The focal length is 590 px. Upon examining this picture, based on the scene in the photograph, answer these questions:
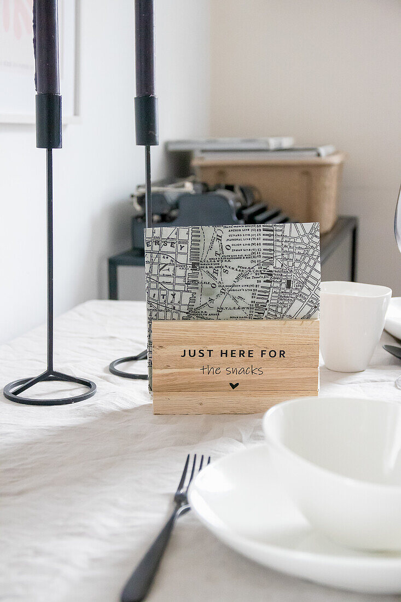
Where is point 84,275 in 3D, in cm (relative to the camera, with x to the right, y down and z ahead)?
(-28, -6, 142)

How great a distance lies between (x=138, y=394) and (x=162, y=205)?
2.93 ft

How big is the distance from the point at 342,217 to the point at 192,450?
6.36ft

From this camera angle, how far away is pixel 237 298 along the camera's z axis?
0.60 meters

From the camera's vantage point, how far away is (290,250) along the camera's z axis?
599mm

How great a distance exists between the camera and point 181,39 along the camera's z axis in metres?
2.03

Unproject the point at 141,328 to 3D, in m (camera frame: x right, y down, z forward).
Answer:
(-0.09, 0.04, 0.93)

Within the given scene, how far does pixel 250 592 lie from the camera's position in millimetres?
318

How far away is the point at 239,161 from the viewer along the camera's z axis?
76.1 inches

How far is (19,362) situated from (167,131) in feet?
4.51

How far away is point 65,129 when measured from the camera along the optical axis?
1262 millimetres

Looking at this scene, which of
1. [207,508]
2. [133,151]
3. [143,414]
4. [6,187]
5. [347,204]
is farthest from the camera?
[347,204]

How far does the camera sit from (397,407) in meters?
0.37

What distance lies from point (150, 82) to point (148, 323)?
30 centimetres

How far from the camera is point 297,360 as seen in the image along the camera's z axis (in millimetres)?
586

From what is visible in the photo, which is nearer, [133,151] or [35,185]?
[35,185]

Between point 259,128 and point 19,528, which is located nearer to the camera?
point 19,528

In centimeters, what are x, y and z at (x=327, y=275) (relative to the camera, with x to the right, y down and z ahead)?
(52, -11, 240)

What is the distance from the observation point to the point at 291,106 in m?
2.35

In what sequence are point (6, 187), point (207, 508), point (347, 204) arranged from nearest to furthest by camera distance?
point (207, 508), point (6, 187), point (347, 204)

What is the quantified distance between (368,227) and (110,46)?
1290mm

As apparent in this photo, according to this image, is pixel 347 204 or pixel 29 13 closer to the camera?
pixel 29 13

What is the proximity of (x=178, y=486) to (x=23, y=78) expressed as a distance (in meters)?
0.89
